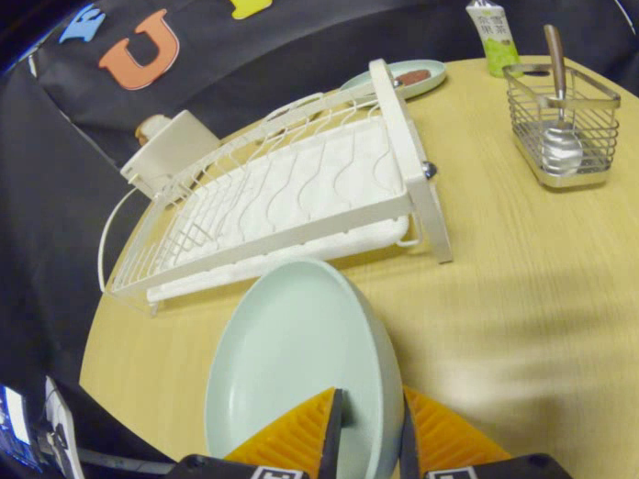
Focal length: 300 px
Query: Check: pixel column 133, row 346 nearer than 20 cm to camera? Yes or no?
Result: No.
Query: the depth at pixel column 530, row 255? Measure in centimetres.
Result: About 17.7 cm.
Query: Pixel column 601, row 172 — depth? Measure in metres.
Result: About 0.158 m.
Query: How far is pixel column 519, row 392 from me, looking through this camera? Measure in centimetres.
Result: About 11.6 cm.
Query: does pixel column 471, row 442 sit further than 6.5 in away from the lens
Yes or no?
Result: No.
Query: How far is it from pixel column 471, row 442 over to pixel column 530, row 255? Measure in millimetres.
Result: About 166 mm.
